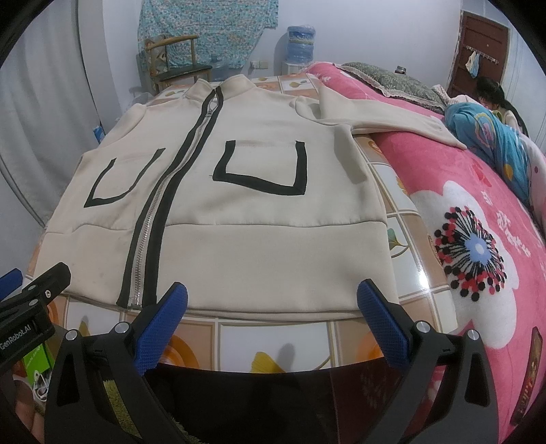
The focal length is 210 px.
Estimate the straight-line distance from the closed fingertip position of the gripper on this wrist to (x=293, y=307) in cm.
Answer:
5.0

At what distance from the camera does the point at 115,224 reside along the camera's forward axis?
0.206m

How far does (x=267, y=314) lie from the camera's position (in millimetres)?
163

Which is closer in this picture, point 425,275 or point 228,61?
point 425,275

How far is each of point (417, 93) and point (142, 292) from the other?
3.282 feet

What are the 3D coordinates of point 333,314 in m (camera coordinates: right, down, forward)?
(0.053, 0.075, 0.161)

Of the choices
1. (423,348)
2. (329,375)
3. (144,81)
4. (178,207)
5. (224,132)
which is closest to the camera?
(423,348)

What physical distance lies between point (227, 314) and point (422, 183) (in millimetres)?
302

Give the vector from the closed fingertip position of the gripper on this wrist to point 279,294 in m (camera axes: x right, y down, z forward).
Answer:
(0.007, 0.022, 0.043)

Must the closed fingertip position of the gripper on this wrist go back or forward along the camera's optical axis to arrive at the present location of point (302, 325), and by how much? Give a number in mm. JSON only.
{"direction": "forward", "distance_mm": 32}

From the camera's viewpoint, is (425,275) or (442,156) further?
(442,156)

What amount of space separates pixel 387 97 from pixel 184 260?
697 mm

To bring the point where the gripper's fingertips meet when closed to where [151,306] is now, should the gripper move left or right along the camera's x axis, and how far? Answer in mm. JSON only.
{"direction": "left", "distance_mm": 55}

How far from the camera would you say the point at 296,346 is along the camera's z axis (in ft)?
0.495

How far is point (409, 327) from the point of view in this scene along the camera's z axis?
6.3 cm

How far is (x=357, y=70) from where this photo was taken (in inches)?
22.57

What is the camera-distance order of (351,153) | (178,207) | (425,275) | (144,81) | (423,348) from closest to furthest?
(423,348)
(425,275)
(178,207)
(351,153)
(144,81)

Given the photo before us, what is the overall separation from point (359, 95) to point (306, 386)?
61.2 cm

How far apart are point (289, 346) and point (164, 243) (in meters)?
0.151

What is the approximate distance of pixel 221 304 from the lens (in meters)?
0.165

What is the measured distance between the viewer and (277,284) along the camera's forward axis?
0.178 meters

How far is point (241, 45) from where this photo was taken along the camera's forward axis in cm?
142.6

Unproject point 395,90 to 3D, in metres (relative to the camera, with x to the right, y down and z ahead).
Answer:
(0.422, -0.459, 0.510)

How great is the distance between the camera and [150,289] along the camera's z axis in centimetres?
16.6

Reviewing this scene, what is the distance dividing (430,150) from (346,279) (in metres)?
0.305

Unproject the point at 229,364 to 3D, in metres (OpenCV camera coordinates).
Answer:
(-0.034, 0.114, 0.143)
